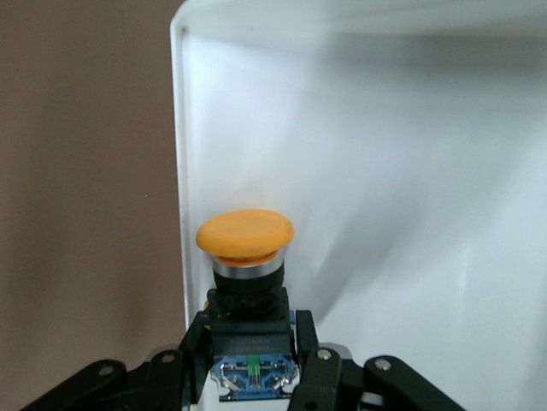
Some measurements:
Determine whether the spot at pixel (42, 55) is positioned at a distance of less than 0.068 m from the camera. no
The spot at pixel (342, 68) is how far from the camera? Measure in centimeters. about 15.8 cm
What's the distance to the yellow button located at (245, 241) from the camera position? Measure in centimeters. about 12.2 cm
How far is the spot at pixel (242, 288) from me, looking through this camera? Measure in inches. about 5.0 in
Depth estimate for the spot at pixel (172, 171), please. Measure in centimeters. about 18.1 cm
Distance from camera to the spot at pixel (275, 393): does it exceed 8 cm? yes
